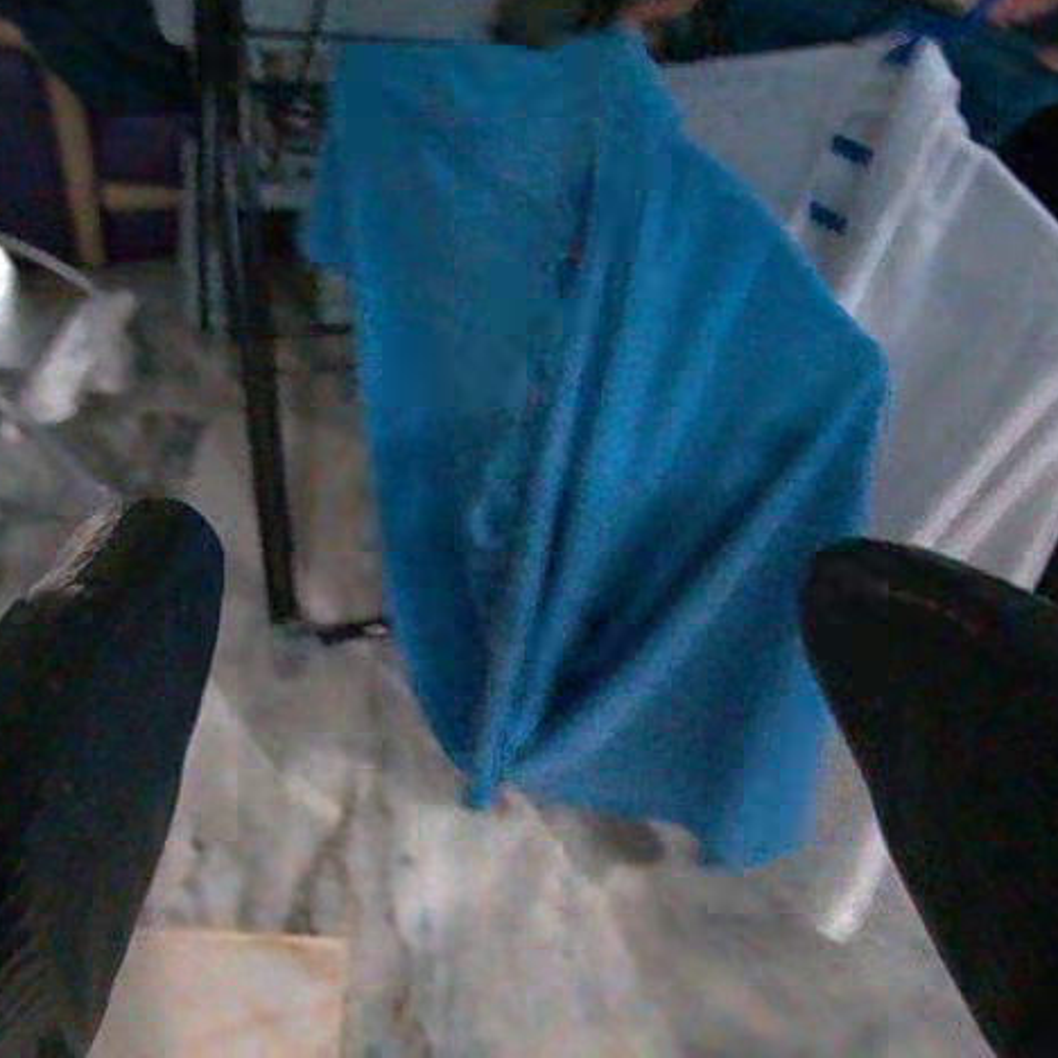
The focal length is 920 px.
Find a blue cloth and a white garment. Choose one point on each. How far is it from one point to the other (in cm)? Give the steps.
Blue cloth: at (622, 392), depth ≈ 52.8 cm
White garment: at (1013, 351), depth ≈ 55.6 cm
Difference in the image plane ≈ 24.6 cm
Depth difference = 55.6 − 52.8 = 2.8 cm
Distance = √(difference in the image plane² + depth difference²) = √(24.6² + 2.8²) = 24.8 cm
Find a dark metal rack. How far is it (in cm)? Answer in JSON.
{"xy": [231, 197], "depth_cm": 90.7}
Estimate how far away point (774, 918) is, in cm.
89.5
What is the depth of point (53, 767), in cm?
6.2
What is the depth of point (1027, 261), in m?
0.538
